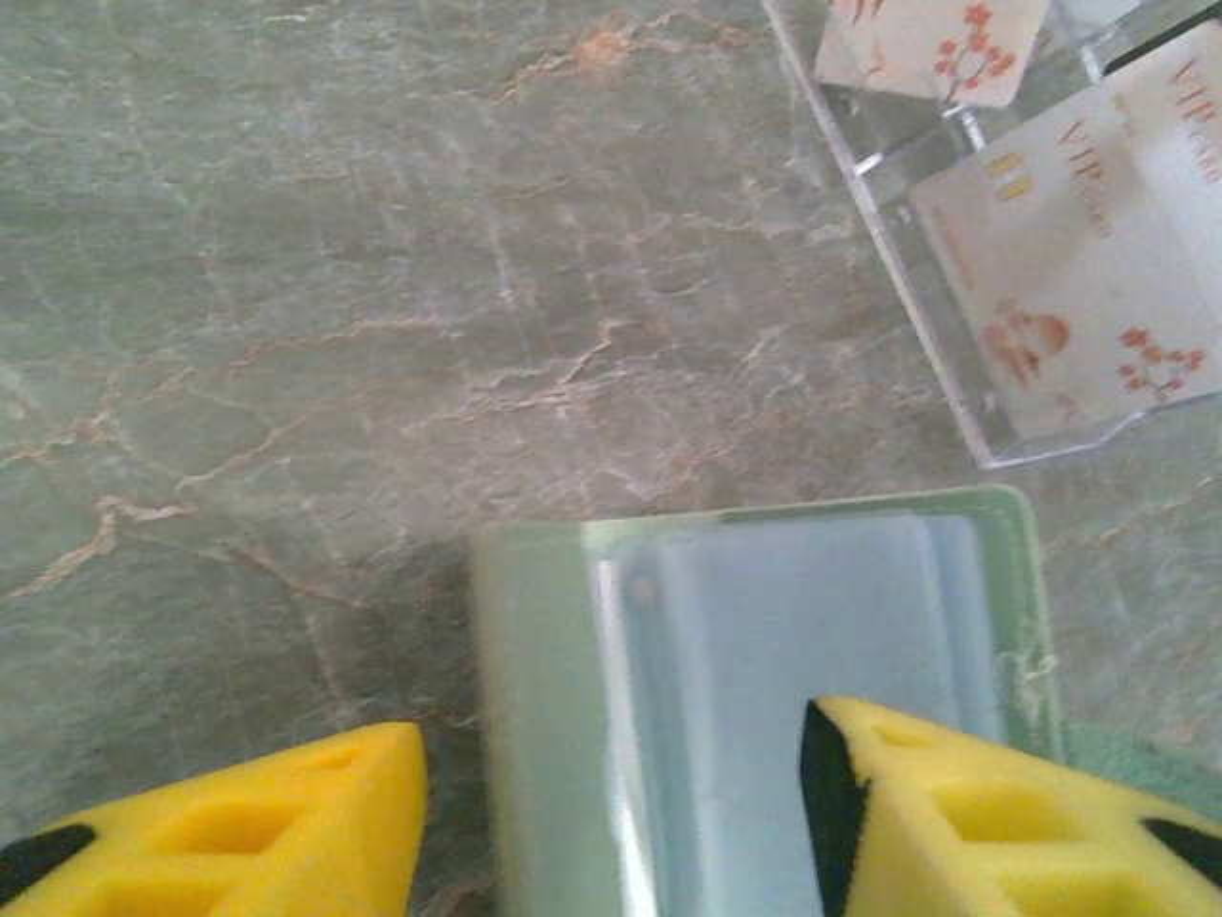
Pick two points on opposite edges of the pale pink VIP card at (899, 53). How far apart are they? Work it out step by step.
Real size: about 5.5 cm
Edges: (818, 53), (1030, 53)
Size in pixels = 1030 - 818 = 212 px
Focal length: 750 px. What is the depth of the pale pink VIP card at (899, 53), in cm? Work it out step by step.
Distance = focal length * real size / size in pixels = 750 * 5.5 / 212 = 19.5 cm
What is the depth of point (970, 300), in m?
0.228
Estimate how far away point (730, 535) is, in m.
0.169
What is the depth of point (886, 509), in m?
0.191
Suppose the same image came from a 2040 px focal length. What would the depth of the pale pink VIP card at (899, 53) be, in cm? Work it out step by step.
Distance = focal length * real size / size in pixels = 2040 * 5.5 / 212 = 52.9 cm
